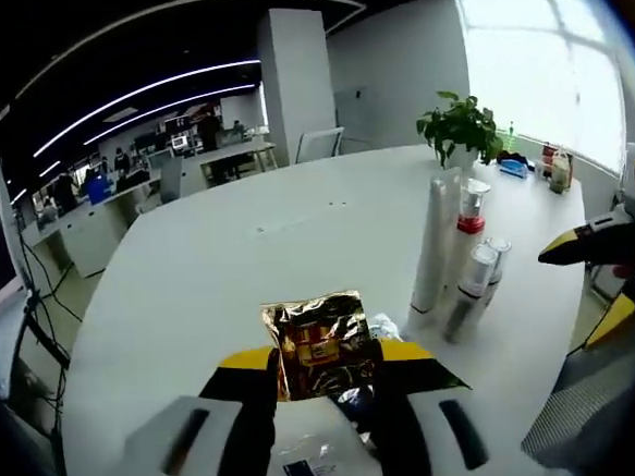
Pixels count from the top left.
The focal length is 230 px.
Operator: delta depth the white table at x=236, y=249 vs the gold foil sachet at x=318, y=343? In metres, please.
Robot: 0.35 m
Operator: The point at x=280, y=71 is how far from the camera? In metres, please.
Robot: 2.19 m
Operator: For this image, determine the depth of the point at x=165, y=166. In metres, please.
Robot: 1.73 m
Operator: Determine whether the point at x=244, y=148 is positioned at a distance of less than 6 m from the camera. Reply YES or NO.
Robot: YES
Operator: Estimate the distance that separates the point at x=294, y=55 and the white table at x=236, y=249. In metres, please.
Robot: 2.82 m
